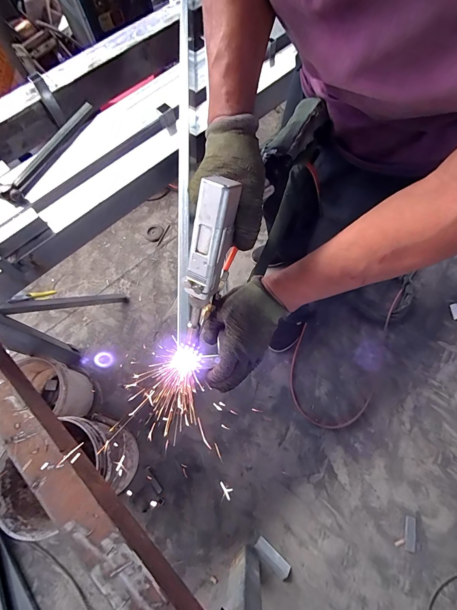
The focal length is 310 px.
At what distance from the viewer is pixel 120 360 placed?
1325 millimetres

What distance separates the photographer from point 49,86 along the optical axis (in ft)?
2.69

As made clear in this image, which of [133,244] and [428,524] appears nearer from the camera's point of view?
[428,524]

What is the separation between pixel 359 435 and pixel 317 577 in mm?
474

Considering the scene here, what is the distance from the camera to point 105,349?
1334 mm

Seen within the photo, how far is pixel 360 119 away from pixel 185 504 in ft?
4.05

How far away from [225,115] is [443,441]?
1324mm

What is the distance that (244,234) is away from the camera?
35.3cm

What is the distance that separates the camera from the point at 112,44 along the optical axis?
0.88 meters

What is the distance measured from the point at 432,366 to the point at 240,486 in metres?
0.88

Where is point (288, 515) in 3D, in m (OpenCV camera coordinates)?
(0.210, 0.737, 1.071)

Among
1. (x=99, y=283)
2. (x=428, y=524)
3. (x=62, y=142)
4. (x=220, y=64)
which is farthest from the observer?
(x=99, y=283)

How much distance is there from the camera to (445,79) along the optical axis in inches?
9.54

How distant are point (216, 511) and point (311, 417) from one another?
0.48m

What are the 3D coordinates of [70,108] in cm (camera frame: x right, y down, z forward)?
(-43.6, -54.4, 84.5)

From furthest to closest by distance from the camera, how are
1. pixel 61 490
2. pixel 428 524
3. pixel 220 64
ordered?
pixel 428 524
pixel 61 490
pixel 220 64

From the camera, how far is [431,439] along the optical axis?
112.2cm

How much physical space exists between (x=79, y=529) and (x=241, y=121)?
27.44 inches

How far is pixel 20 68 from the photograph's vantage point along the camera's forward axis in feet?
5.21

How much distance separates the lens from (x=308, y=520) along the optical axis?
1.06 metres

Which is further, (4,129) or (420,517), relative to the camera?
(420,517)

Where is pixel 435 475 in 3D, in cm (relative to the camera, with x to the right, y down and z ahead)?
(73.3, 60.3, 107.9)

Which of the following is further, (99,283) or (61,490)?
(99,283)
